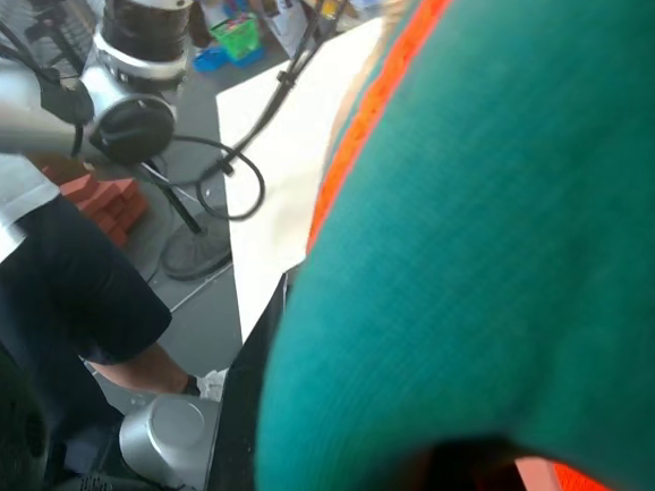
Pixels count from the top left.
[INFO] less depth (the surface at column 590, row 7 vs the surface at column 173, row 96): the surface at column 590, row 7
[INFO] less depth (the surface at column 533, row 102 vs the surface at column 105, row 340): the surface at column 533, row 102
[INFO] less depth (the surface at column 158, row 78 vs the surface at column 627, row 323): the surface at column 627, row 323
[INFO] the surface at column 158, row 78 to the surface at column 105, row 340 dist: 0.588 m
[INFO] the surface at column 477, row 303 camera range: 0.050 m
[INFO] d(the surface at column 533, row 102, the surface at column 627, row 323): 0.026 m
